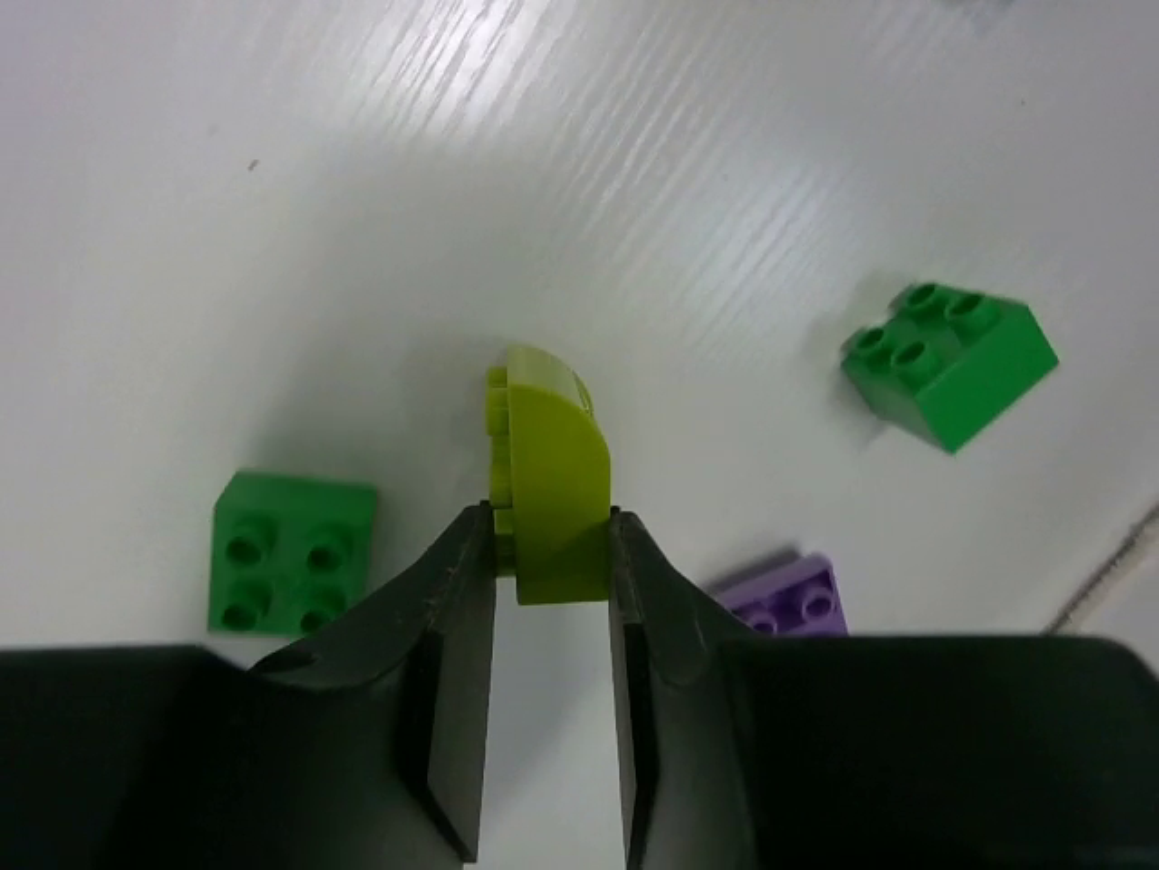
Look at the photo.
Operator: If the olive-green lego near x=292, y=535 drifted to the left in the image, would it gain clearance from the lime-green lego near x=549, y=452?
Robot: yes
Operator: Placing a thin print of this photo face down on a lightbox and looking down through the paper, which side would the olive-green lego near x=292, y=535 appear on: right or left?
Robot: right
